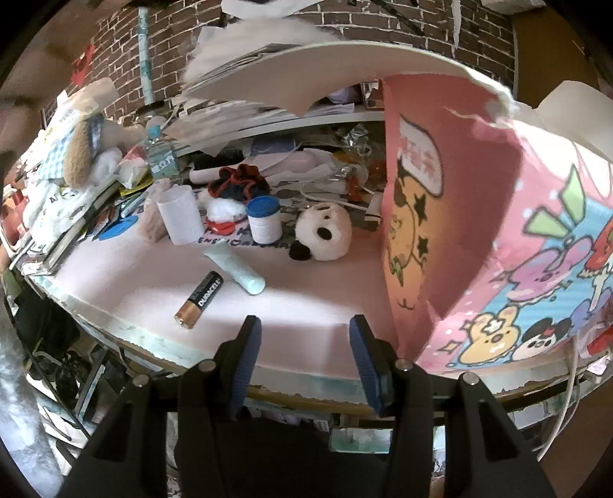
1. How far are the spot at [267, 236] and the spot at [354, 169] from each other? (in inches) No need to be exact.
Somewhere around 7 inches.
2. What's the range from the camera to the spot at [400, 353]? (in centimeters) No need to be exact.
Maybe 12 centimeters.
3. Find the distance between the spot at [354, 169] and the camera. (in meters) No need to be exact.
Depth: 0.30 meters.
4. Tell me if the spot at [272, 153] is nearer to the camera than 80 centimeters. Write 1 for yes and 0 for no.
1
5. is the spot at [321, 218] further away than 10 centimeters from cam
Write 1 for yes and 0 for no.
1
